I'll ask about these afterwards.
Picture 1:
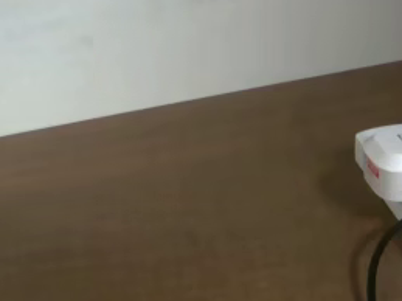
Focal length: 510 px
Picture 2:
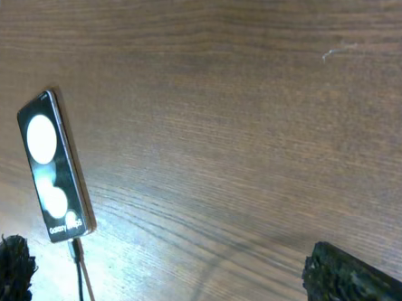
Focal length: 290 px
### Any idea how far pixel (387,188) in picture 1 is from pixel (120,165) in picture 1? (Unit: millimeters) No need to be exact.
251 mm.

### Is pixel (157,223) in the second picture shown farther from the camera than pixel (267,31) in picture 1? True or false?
False.

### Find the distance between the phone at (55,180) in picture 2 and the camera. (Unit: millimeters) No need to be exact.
311 mm.

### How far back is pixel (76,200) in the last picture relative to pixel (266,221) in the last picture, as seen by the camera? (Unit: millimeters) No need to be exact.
83 mm.

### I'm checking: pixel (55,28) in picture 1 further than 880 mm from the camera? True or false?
False.

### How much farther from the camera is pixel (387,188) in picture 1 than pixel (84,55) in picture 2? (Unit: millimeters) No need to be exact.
74 mm.

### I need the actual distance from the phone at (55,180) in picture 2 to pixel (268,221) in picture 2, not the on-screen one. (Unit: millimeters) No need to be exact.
230 mm.

